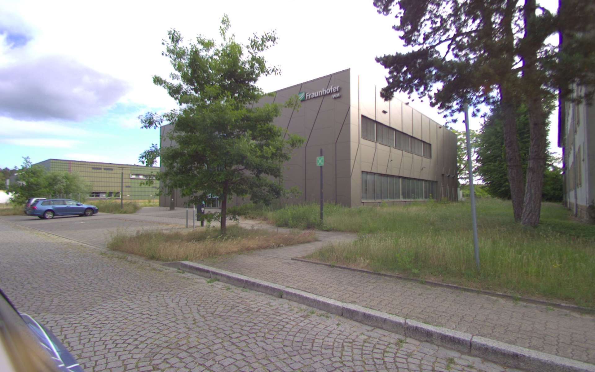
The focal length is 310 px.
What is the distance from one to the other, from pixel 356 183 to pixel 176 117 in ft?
46.2

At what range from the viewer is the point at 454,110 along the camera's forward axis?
10.3 meters

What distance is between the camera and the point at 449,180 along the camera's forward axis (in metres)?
41.0

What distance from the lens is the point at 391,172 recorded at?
26128 millimetres

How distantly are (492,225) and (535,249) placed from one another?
6257mm

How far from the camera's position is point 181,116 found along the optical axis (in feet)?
29.4

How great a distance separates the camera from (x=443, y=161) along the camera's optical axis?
127 feet

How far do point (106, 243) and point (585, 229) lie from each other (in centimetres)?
1572

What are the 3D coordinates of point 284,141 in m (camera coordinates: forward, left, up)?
(9.78, 0.28, 1.33)

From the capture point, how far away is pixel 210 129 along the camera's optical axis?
8483 mm

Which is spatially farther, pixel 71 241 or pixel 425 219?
pixel 425 219

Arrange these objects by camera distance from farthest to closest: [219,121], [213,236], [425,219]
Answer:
[425,219] → [213,236] → [219,121]

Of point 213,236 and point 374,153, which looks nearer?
point 213,236

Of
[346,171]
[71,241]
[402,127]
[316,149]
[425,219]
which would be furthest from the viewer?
[402,127]

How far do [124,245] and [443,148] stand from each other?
38552mm

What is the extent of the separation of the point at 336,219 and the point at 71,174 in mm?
71566

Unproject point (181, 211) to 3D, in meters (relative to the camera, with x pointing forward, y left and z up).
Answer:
(30.23, 10.93, -2.51)

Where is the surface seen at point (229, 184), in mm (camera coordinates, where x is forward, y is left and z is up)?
(10000, 2053, -2)

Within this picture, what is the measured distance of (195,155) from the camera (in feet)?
32.4

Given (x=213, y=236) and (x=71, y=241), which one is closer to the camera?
(x=213, y=236)

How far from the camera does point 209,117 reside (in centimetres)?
825

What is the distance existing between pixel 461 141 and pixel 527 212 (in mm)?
74356

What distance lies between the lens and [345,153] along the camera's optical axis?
21.4m
